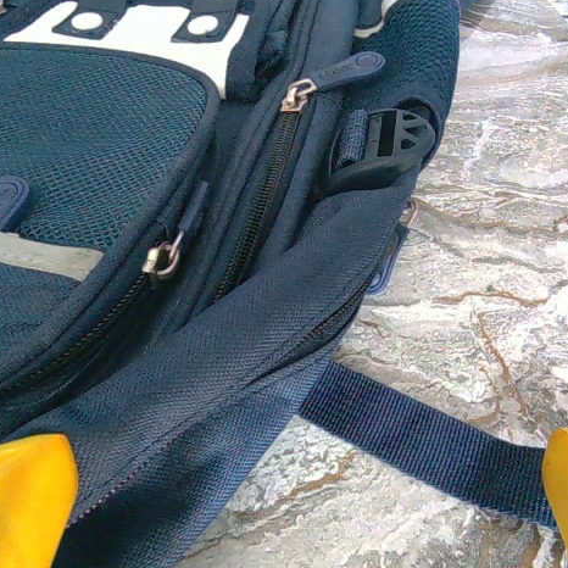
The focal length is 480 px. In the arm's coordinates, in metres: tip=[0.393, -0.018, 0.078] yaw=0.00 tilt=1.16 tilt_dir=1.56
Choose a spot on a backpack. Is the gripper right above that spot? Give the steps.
Backpack: pixel (60, 167)
Going straight down, the gripper lands at: (306, 526)
Offset right in the image ≈ -0.071 m
Offset up in the image ≈ 0.078 m
Image right, in the arm's axes = (cos(yaw), sin(yaw)) = (cos(0.00), sin(0.00)) = (1.000, 0.000)
Image up, in the arm's axes = (-sin(yaw), cos(yaw)) = (0.000, 1.000)
Move = offset right × image right + offset up × image up = -0.071 × (1.000, 0.000) + 0.078 × (0.000, 1.000) = (-0.071, 0.078) m
New position = tip + move = (0.393, -0.018) + (-0.071, 0.078) = (0.322, 0.060) m
Length of the move = √((-0.071)² + 0.078²) = 0.105 m
Lined up (within 0.02 m)? 0.105 ≥ 0.02, so no
